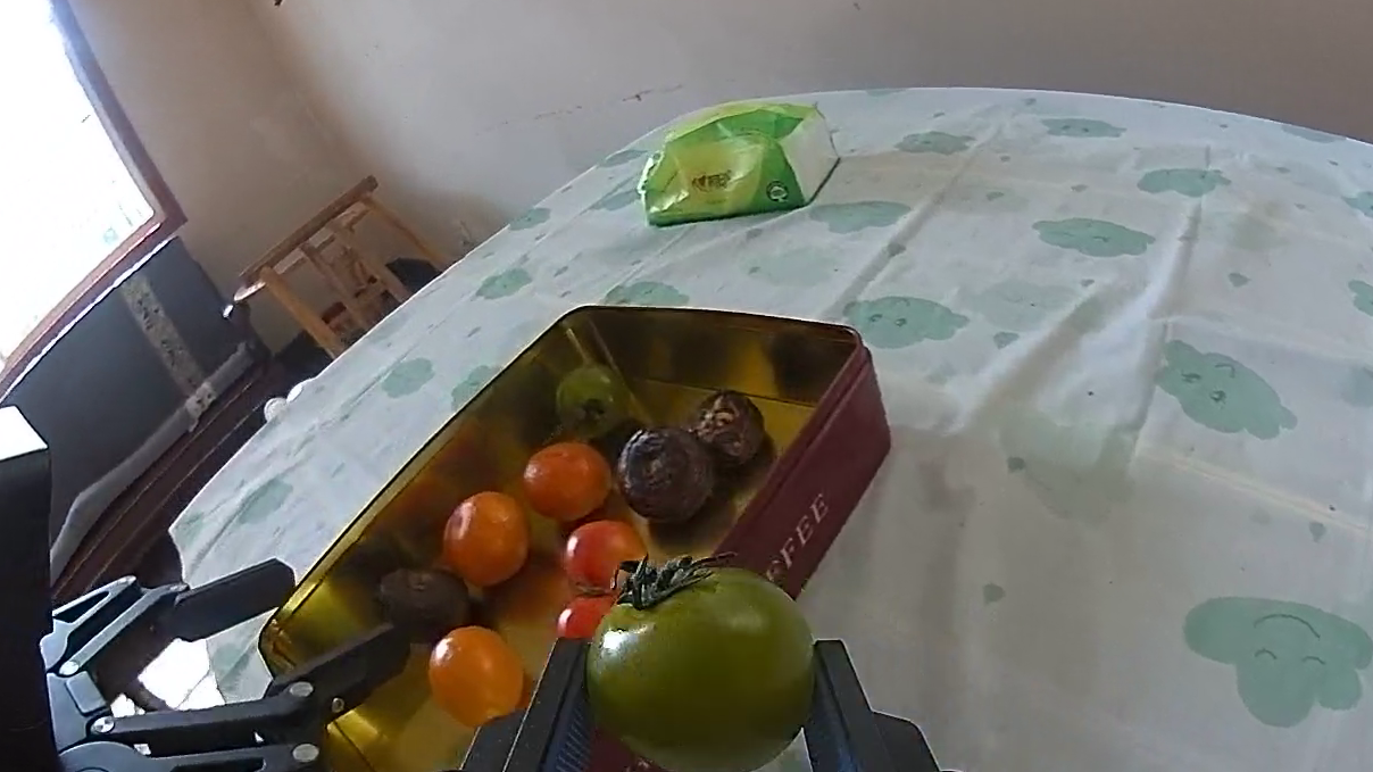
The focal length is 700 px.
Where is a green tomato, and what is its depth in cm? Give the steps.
Position in the image: (701, 662)
Edges: (589, 654), (811, 685)
Size in the image = √((811 - 589)² + (685 - 654)²) = 224 px
Physical size ≈ 3.5 cm
Depth = focal length × physical size / size in the image = 700 × 3.5 / 224 = 10.9 cm
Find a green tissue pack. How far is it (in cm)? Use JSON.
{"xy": [733, 159], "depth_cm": 46.2}
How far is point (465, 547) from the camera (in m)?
0.283
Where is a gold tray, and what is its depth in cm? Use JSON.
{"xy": [670, 355], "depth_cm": 33.6}
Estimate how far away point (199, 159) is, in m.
2.076
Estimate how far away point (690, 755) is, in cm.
10.3
